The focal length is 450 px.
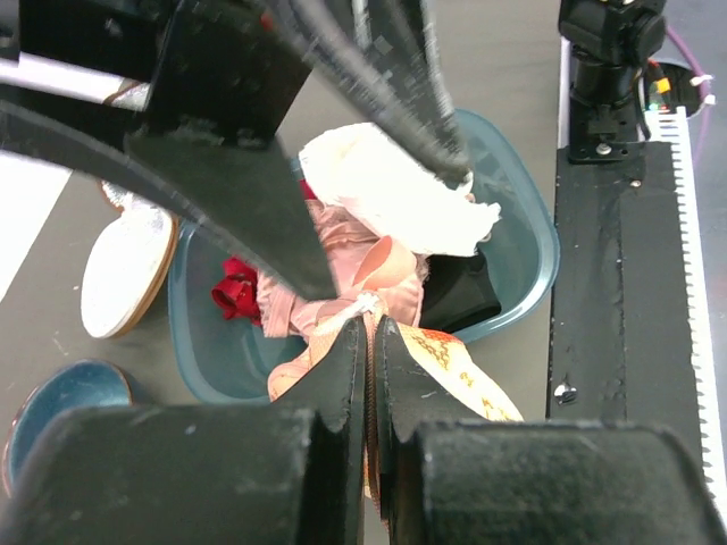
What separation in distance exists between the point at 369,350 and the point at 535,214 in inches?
12.19

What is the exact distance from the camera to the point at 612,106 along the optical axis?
0.483 m

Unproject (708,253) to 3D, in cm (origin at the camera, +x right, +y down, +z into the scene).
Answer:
(31.6, -1.8, 40.8)

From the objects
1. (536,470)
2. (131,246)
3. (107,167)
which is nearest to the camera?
(536,470)

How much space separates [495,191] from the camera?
0.430 metres

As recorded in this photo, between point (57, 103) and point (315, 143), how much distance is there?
0.300 m

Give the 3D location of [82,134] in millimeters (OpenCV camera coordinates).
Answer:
(-81, -39, 125)

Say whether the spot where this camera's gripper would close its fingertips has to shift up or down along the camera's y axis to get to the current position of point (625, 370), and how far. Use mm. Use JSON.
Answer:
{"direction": "down", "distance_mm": 66}

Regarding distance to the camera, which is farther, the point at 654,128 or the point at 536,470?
the point at 654,128

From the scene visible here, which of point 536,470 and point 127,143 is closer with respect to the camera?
point 536,470

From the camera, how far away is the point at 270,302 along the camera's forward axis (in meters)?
0.363

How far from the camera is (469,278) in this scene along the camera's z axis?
388 millimetres

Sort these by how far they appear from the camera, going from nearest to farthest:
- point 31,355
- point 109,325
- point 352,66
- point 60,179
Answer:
point 352,66, point 109,325, point 31,355, point 60,179

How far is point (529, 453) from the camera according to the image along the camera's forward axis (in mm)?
32

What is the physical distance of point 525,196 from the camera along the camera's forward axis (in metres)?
0.394

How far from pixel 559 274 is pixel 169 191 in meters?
0.391

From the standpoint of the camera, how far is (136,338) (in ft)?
1.717

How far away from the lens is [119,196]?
55.0 centimetres

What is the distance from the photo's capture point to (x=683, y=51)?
19.89 inches

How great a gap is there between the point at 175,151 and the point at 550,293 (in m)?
0.379

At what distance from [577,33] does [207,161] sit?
16.39 inches

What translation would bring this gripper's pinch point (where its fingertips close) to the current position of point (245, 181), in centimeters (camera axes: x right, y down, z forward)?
(-4.4, -5.1, 0.5)

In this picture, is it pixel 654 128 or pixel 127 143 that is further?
pixel 654 128

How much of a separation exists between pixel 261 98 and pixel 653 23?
397mm

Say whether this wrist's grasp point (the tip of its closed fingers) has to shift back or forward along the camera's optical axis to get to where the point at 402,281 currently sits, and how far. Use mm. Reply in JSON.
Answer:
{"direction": "forward", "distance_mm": 220}

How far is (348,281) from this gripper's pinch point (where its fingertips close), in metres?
0.207

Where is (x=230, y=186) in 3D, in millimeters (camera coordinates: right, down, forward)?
(-47, -29, 149)
